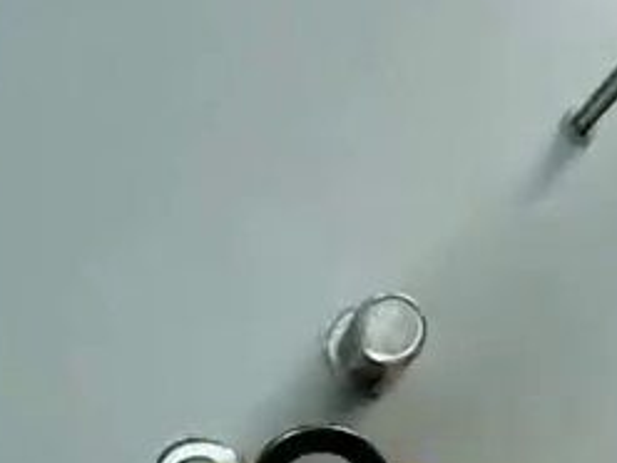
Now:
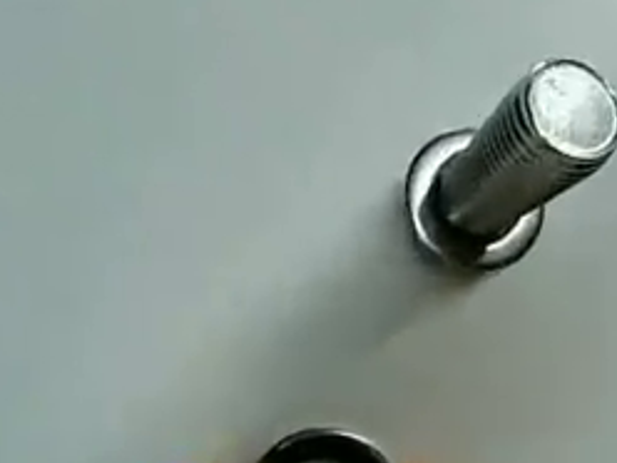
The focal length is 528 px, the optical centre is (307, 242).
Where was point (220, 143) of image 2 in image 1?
[192, 311]
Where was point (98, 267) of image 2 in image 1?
[118, 406]
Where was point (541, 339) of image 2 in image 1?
[437, 424]
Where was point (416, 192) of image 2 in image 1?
[332, 336]
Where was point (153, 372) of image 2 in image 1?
out of view
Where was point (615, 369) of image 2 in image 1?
[502, 438]
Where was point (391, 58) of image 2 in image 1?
[309, 230]
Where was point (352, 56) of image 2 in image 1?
[279, 232]
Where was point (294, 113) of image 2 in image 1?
[242, 284]
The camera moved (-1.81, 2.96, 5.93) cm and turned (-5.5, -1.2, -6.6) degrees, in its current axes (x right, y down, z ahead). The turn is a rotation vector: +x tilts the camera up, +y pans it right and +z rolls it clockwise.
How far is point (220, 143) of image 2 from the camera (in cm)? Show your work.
In image 1: (192, 311)
Lens distortion: small
Corrected for the turn = (192, 311) rotated by (5.5, 1.2, 6.6) degrees = (200, 247)
Parallax in y = 247 - 143 = 104 px
Pixels from centre = 247 - 242 = 5 px
Depth = (focal length * move down - pixels from centre * move ahead) / parallax = (528 * 2.96 - 5 * 5.93) / 104 = (1562.88 - 29.65) / 104 = 1533.23 / 104 = 14.7 cm
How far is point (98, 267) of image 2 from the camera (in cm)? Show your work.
In image 1: (118, 406)
Lens distortion: too large to triangulate
Estimated depth: about 13.5 cm
